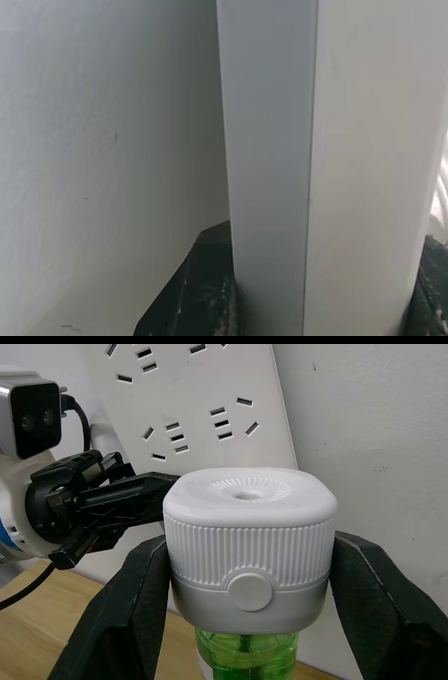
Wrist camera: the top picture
which is deeper the surface at (105,71) or the strip at pixel (347,161)
the surface at (105,71)
Find the depth of the surface at (22,144). Spell it out.
eight centimetres
i need the depth for the surface at (422,200)
Spell it out.
six centimetres
What is the distance between the strip at pixel (347,161) and the surface at (89,74), measured point to point? Spell it out.
five centimetres
Check which of the surface at (89,74) and the surface at (447,297) is farther from the camera.
the surface at (89,74)
Tell me the distance from the viewpoint to the surface at (89,122). Spell it out.
nine centimetres
